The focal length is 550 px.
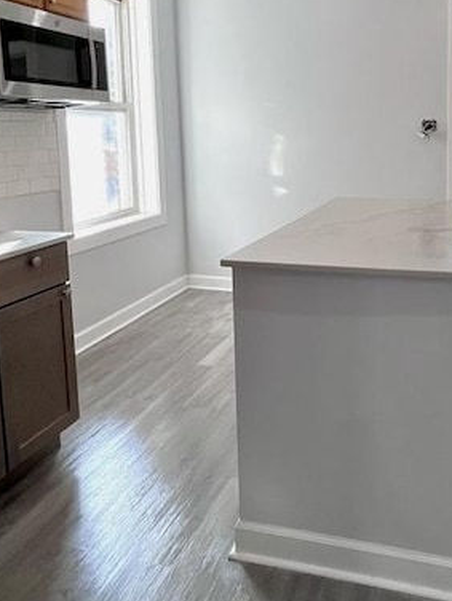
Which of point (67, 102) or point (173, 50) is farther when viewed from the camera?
point (173, 50)

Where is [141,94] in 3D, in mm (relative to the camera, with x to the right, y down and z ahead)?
(-601, -1514, 3890)

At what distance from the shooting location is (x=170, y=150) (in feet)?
13.8

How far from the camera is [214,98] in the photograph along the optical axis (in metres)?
4.10

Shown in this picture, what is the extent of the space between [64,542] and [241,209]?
2772mm

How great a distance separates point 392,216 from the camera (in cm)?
209

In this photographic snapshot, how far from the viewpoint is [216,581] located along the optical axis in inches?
70.8

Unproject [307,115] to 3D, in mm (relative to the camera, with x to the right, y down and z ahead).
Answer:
(606, -1385, 3844)

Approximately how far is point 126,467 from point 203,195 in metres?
2.50

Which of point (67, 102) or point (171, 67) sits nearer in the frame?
point (67, 102)

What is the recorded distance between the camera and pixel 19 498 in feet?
7.48

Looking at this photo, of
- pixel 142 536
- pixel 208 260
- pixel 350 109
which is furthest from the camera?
pixel 208 260

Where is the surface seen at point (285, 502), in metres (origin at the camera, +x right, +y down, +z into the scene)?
(0.19, 0.57, 1.77)

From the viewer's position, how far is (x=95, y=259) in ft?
11.7

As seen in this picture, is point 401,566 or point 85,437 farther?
point 85,437

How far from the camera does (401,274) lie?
138 cm

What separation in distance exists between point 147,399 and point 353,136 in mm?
2239

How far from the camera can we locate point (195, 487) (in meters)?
2.23

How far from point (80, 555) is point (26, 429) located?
1.70 feet

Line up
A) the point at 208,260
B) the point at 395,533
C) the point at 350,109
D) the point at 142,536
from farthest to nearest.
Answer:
the point at 208,260 > the point at 350,109 > the point at 142,536 > the point at 395,533

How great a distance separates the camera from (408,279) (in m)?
1.41

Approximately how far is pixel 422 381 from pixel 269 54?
10.2 ft

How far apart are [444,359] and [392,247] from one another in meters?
0.35
